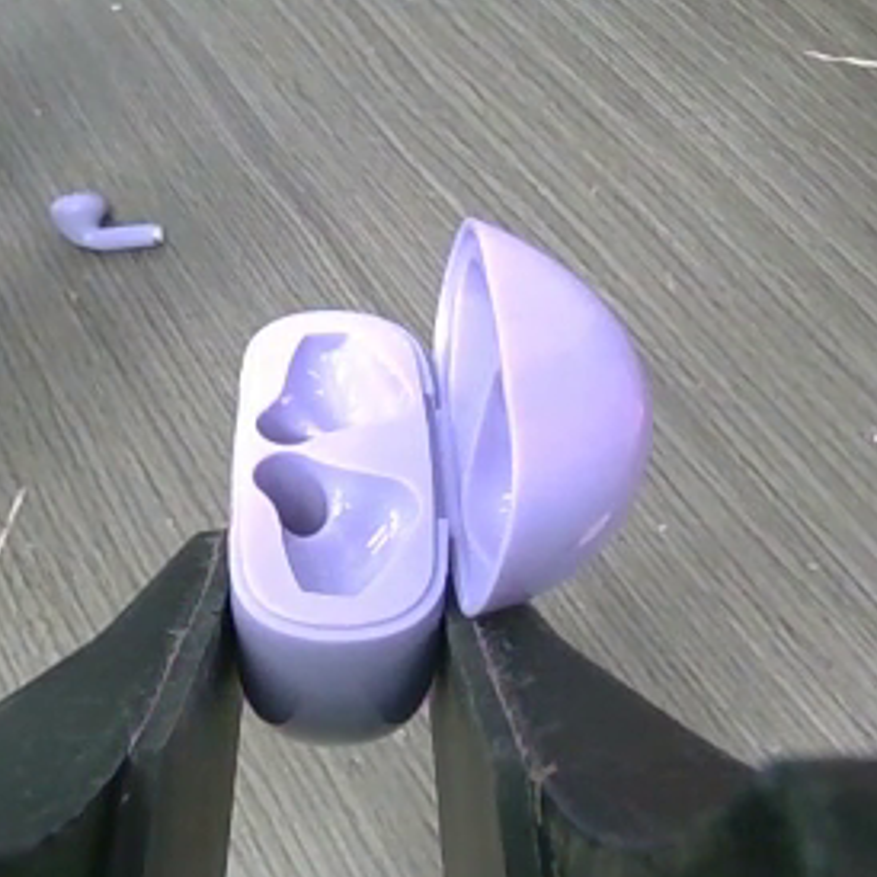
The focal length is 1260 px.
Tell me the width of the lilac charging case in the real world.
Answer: About 45mm across.
